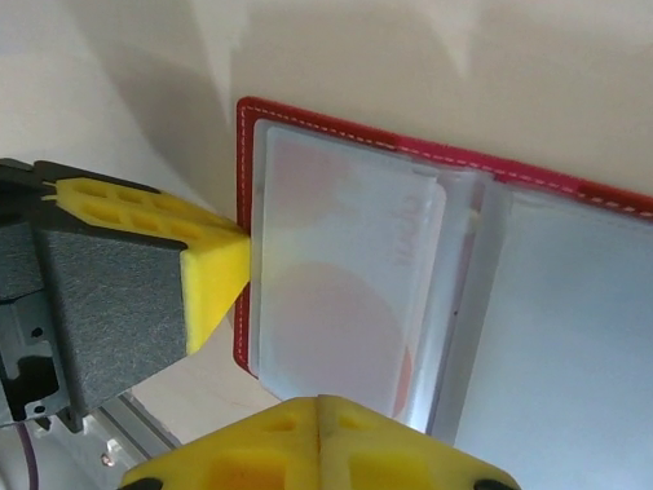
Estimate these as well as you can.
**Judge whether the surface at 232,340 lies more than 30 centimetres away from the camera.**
nope

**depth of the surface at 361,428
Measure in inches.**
3.1 inches

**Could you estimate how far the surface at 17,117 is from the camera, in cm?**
26.4 centimetres

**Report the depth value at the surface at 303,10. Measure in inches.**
5.3 inches

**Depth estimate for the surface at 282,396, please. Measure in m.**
0.178 metres

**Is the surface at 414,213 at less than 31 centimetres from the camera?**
yep

